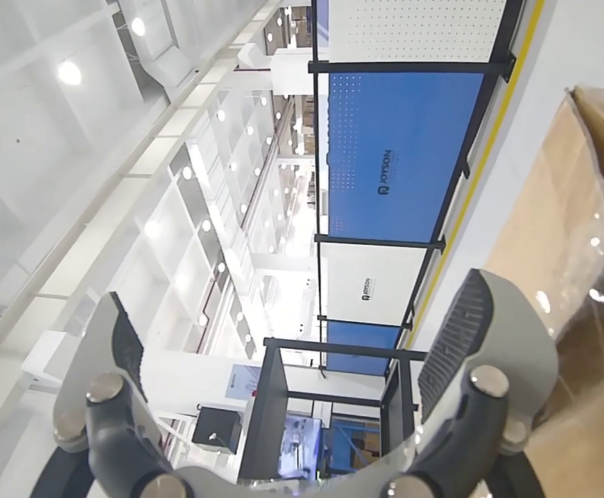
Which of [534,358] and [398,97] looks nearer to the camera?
[534,358]

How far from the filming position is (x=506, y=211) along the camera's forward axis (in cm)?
188.4

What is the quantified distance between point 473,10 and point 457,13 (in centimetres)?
7.9

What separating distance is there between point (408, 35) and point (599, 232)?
2.215 m

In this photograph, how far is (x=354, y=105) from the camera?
2200 millimetres

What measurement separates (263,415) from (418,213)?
2299 mm

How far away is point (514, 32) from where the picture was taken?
1.867 metres

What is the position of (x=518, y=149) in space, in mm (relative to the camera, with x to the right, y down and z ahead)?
(1142, -513, 1794)

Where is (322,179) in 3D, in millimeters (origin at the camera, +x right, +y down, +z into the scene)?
(123, -486, 2598)

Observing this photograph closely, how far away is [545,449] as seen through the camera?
0.139 meters

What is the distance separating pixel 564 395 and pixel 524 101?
210.2 centimetres

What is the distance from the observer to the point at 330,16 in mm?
1898

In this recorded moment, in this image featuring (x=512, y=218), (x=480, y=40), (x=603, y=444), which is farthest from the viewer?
(x=480, y=40)

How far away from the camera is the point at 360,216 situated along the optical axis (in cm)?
279.3

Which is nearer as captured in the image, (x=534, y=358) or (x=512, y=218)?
(x=534, y=358)

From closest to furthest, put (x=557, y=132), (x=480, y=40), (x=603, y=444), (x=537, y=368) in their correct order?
(x=537, y=368) → (x=603, y=444) → (x=557, y=132) → (x=480, y=40)

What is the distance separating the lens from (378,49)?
6.517 ft

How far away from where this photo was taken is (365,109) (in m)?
2.210

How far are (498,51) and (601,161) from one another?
230.5 cm

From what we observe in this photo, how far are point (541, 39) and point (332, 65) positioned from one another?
3.573 feet

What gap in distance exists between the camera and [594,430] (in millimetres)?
113

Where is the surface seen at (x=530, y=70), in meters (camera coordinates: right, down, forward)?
(1.160, -0.906, 1.712)
